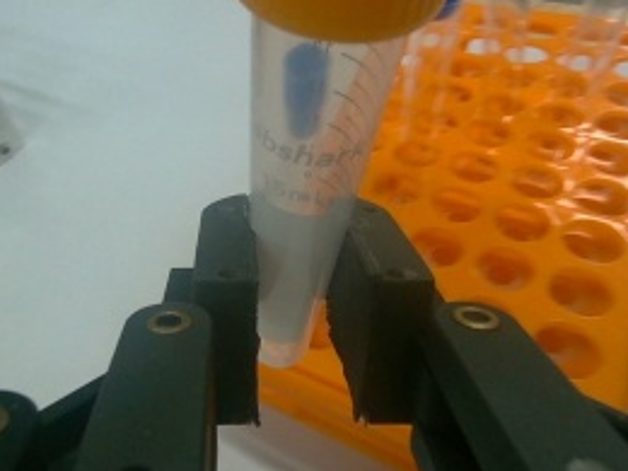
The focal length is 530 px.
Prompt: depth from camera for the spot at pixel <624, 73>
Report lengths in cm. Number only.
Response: 25.1

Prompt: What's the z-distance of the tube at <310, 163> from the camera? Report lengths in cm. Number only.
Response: 6.9

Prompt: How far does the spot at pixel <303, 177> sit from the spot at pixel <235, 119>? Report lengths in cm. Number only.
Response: 26.4

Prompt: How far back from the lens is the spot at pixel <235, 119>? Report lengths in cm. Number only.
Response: 32.3

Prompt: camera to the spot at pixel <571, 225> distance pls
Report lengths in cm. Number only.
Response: 18.8

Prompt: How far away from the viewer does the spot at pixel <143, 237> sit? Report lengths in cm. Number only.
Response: 25.9

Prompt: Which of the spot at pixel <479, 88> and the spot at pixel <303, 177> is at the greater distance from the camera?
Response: spot at pixel <479, 88>

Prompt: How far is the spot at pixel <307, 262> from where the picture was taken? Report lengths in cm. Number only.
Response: 8.7

